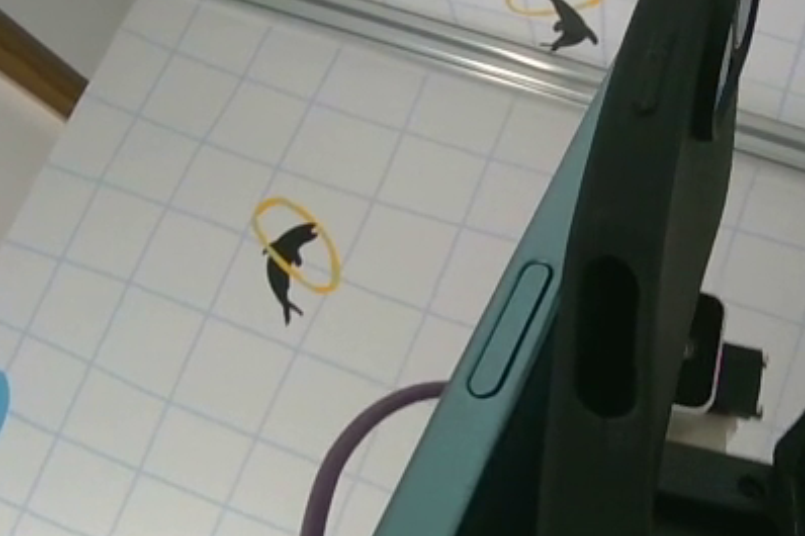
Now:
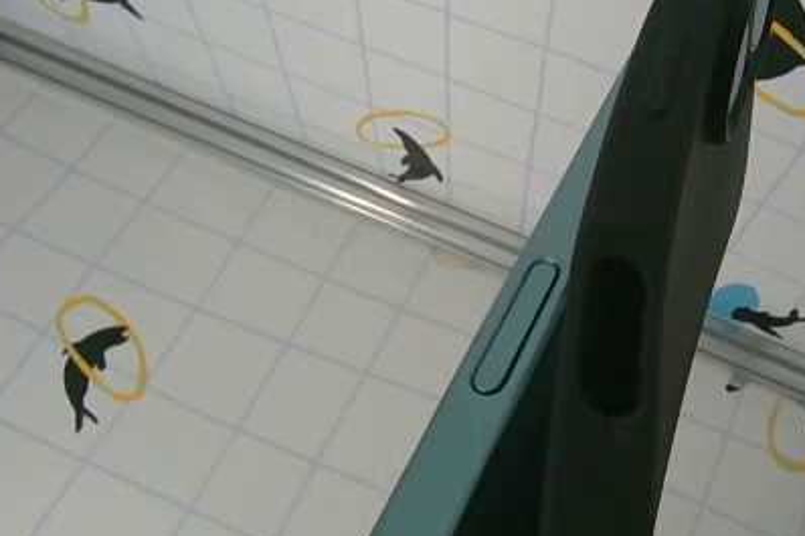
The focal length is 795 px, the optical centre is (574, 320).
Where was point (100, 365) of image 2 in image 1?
[296, 261]
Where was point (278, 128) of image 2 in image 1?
[427, 10]
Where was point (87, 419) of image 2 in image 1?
[294, 312]
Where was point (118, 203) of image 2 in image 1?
[288, 106]
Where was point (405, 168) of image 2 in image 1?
[558, 35]
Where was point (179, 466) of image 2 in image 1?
[379, 349]
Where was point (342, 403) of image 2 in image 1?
hidden
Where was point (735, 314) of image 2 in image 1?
out of view
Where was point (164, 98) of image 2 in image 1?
out of view
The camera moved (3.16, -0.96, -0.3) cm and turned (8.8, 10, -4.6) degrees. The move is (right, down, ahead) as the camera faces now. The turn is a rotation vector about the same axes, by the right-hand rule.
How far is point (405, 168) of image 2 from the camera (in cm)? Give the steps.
Match in image 1: (558, 35)
Lens distortion: small
Corrected for the turn = (558, 35) rotated by (-8.8, -10, 4.6) degrees = (439, 157)
Disparity in x = 439 - 405 = 34 px
Pixels from centre = 439 - 574 = -135 px
Depth = (focal length × move right - pixels from centre × move ahead) / disparity = (795 × 3.16 - (-135) × (-0.3)) / 34 = (2512.2 - 40.5) / 34 = 2471.7 / 34 = 72.7 cm
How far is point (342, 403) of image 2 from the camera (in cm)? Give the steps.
Match in image 1: hidden, so can't triangulate
Depth by eye ≈ 70.4 cm
